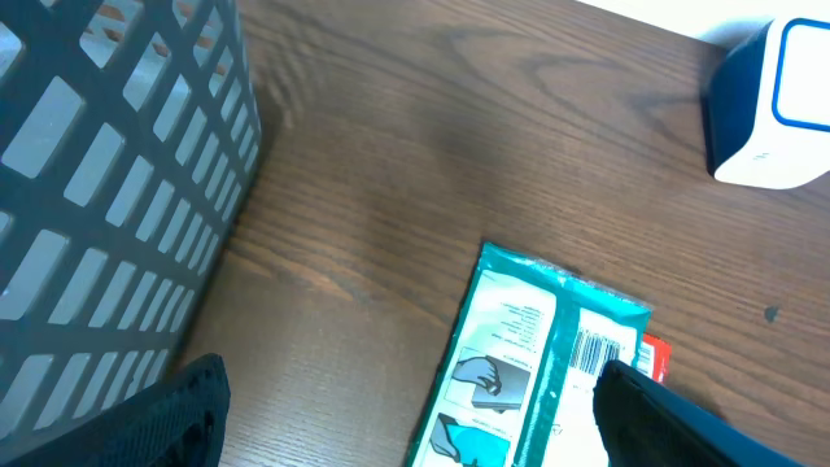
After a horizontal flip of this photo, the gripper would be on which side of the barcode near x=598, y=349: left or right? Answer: right
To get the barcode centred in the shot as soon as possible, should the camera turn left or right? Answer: right
